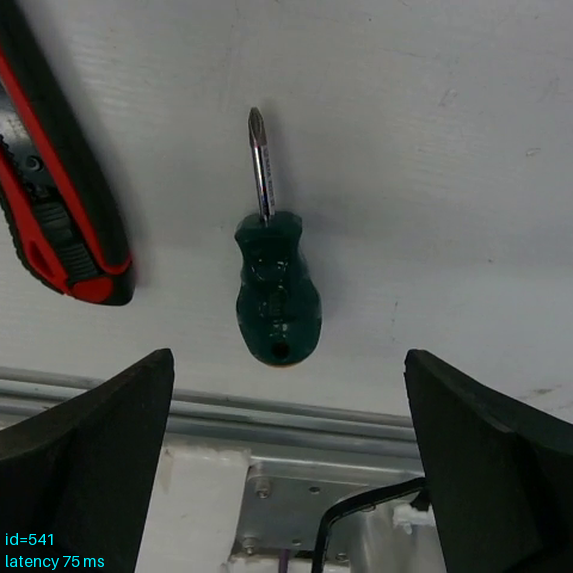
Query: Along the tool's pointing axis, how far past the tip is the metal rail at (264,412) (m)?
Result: 0.034 metres
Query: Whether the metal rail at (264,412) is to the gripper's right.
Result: no
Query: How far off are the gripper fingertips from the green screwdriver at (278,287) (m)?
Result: 0.030 metres
